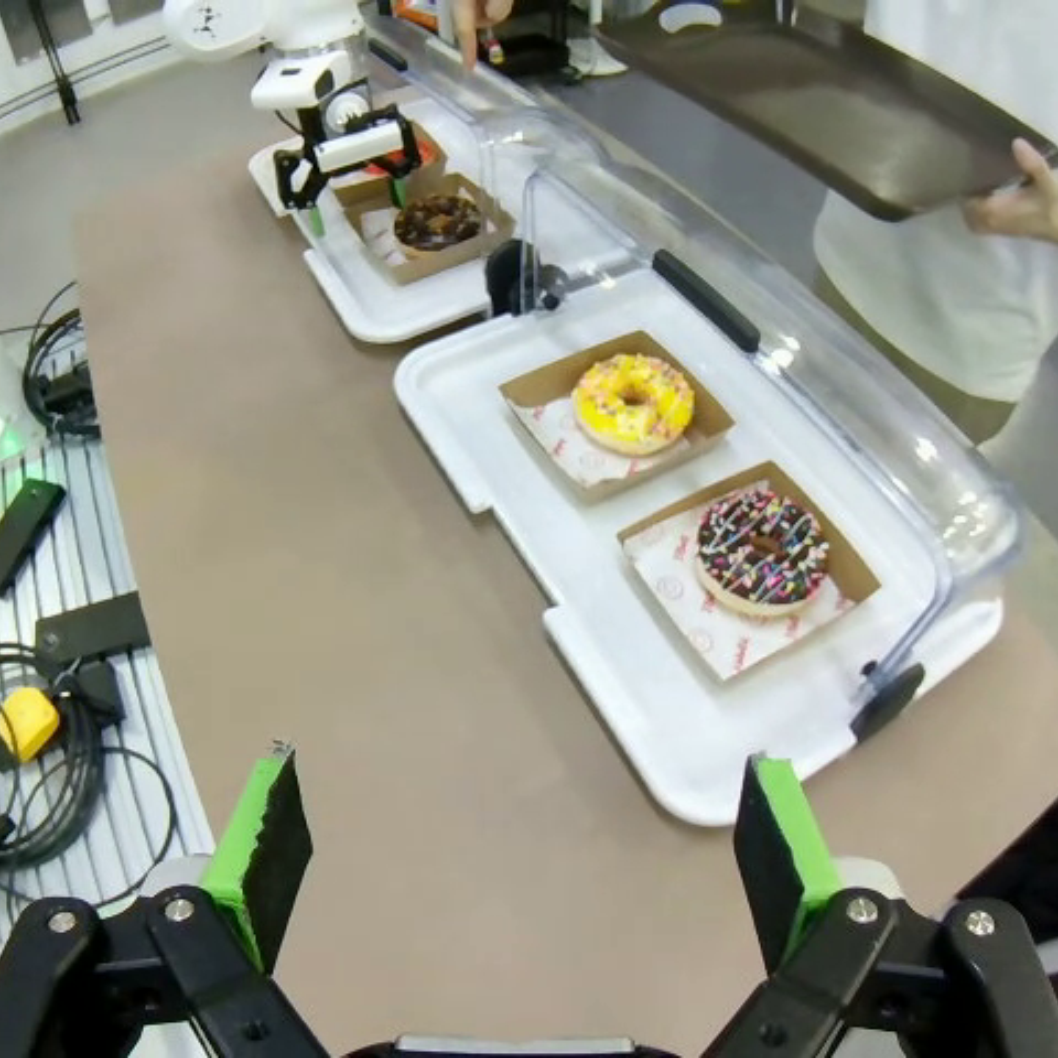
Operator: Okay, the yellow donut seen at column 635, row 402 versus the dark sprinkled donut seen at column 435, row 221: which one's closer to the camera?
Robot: the yellow donut
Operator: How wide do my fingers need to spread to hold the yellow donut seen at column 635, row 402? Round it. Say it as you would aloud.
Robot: nine centimetres
